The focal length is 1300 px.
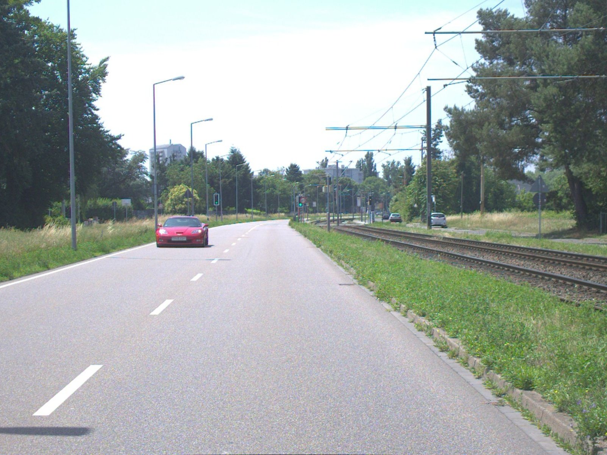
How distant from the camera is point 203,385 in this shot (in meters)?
11.3

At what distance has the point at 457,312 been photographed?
54.3 ft

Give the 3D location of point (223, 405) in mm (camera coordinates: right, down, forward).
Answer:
(-629, 1388, 10195)

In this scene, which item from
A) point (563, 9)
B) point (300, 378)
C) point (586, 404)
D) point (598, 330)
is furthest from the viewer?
point (563, 9)

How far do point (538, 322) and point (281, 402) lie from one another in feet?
18.2

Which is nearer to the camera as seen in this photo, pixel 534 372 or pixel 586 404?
pixel 586 404

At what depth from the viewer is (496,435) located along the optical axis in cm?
886

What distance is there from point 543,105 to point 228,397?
220 ft

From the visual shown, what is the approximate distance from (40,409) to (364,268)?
2070 centimetres

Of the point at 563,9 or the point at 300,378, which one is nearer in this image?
the point at 300,378

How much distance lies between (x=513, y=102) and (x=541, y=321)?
62.4m

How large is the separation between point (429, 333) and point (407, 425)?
6785 millimetres

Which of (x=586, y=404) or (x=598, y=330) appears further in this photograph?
(x=598, y=330)

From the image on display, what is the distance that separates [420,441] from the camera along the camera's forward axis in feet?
28.2

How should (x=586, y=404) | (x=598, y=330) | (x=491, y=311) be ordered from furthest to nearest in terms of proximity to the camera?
(x=491, y=311), (x=598, y=330), (x=586, y=404)

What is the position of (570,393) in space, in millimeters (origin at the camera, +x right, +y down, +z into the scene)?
(1956, 1210, 9581)

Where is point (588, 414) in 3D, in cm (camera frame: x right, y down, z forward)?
(187, 122, 858)

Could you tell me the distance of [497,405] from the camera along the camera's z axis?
10346 millimetres

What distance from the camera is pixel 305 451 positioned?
8296 millimetres

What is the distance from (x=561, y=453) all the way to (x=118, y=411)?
11.4 feet

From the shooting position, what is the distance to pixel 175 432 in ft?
29.0

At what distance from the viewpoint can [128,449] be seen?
816 centimetres

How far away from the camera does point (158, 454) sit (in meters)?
8.17
